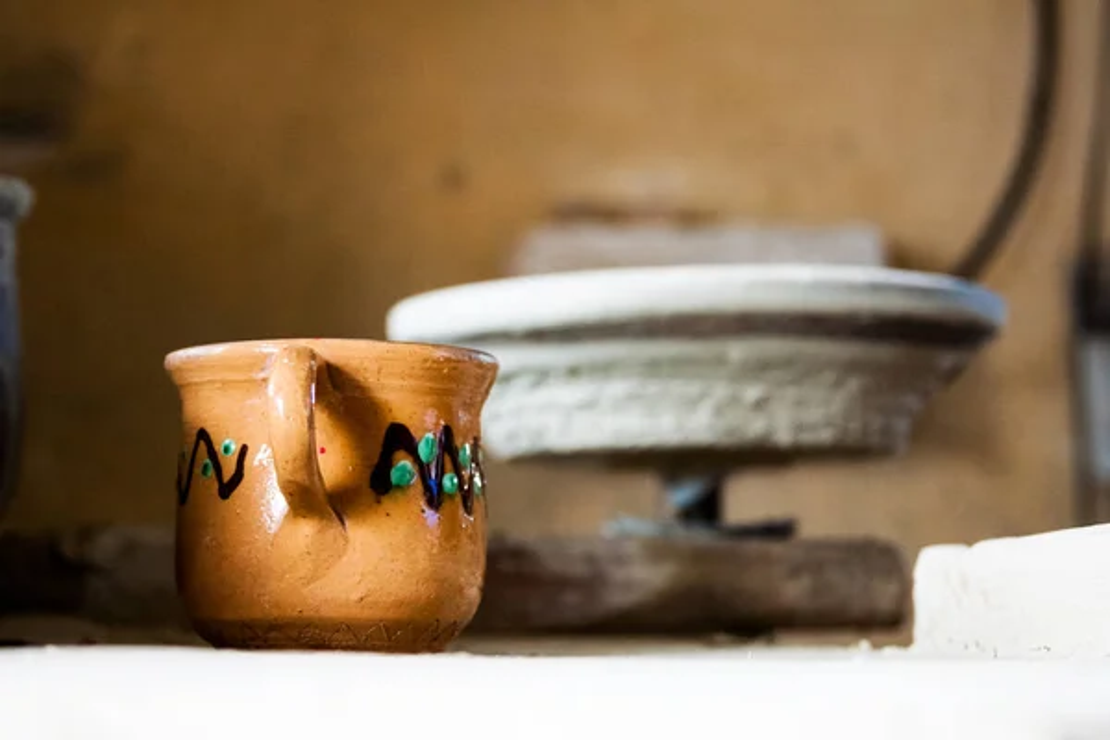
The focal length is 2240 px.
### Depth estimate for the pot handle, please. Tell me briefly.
630 mm or so.

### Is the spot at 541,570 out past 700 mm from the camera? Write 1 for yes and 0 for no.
1

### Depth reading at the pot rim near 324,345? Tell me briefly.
The pot rim near 324,345 sits about 655 mm away.

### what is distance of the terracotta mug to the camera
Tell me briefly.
657 mm from the camera.

